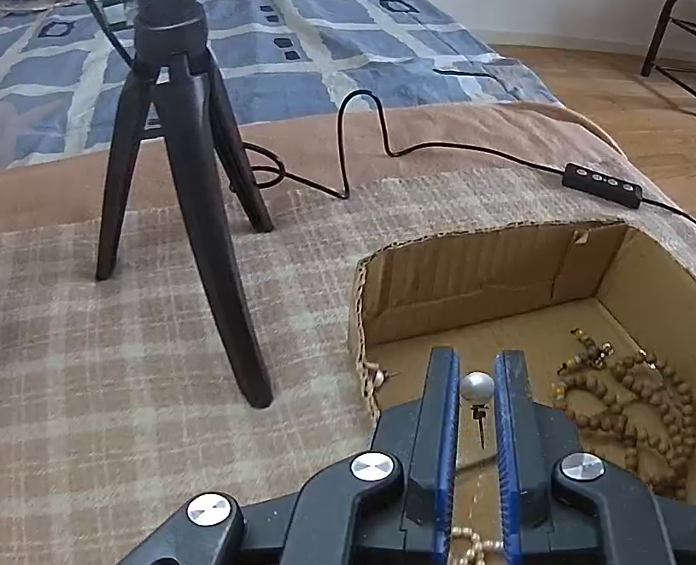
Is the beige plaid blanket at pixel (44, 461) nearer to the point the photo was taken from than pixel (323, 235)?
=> Yes
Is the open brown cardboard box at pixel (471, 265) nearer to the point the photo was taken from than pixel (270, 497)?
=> No
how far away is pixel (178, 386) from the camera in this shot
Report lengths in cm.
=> 25.6 cm
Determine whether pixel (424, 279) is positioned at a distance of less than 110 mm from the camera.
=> No
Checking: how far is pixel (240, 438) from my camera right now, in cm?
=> 23.9 cm
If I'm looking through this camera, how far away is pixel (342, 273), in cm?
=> 31.8 cm
